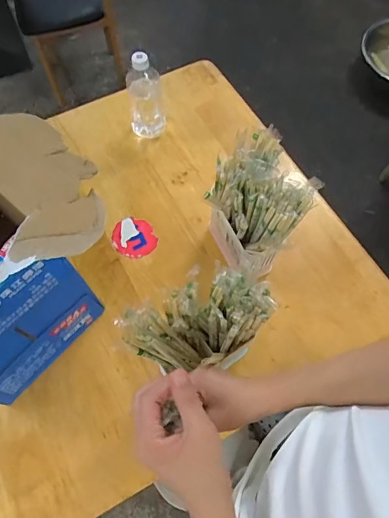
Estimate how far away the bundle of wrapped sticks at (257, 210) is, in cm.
66.3
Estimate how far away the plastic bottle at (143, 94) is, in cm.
81.1
